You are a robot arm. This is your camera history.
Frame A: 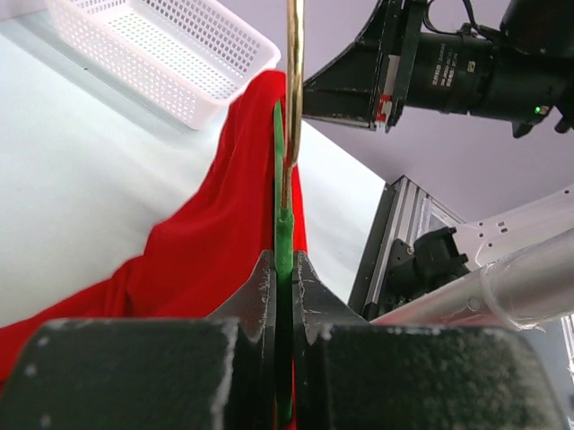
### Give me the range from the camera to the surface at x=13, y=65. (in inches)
20.1in.

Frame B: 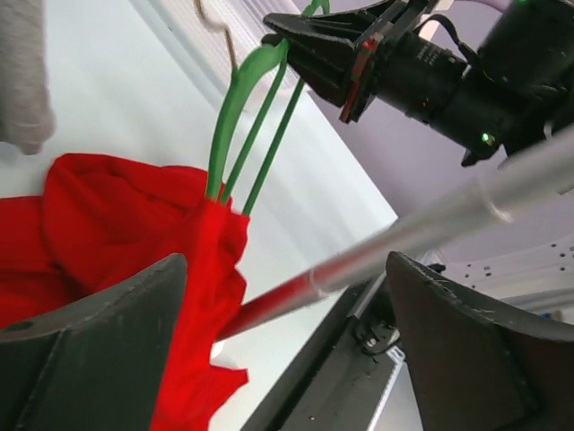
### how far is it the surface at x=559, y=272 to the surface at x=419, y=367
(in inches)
17.5in.

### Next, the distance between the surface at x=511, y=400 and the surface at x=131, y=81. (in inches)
23.6in.

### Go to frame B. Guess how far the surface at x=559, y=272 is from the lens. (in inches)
17.4in.

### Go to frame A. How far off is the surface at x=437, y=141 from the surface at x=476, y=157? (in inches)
3.5in.

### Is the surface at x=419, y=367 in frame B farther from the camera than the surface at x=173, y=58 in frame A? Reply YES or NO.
NO.

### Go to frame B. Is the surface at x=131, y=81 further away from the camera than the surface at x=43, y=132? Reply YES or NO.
YES.

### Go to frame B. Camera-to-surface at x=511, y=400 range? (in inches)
2.7in.

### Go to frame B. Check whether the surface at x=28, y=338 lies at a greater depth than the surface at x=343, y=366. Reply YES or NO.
NO.

